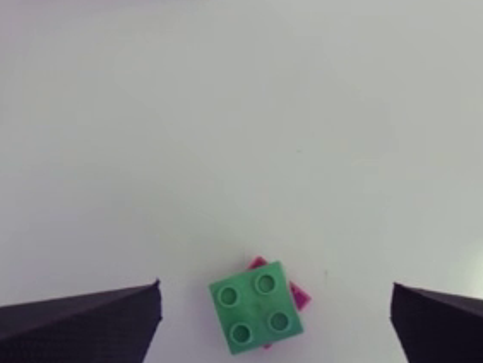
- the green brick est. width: 1.3 in
